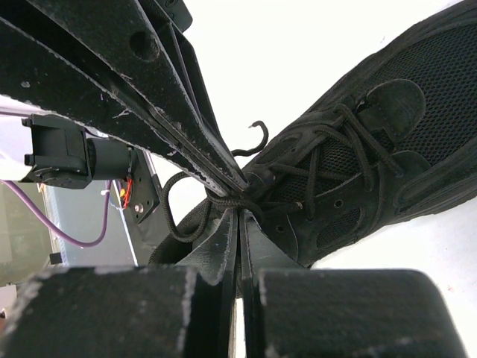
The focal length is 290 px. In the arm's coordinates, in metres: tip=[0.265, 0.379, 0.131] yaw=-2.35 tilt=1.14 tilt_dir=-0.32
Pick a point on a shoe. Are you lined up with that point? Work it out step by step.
Shoe: pixel (380, 154)
Spot straight below the gripper: (339, 207)
Error right in the image ≈ 0.060 m
Error up in the image ≈ 0.027 m
Image right, in the arm's axes = (cos(yaw), sin(yaw)) = (cos(-2.35), sin(-2.35)) = (-0.703, -0.711)
Image up, in the arm's axes = (-sin(yaw), cos(yaw)) = (0.711, -0.703)
Move = error right × image right + error up × image up = 0.060 × (-0.703, -0.711) + 0.027 × (0.711, -0.703) = (-0.023, -0.062) m
Target = tip + move = (0.265, 0.379) + (-0.023, -0.062) = (0.242, 0.317) m
Distance to move = √((-0.023)² + (-0.062)²) = 0.066 m
Lined up (within 0.02 m)? 0.066 ≥ 0.02, so no
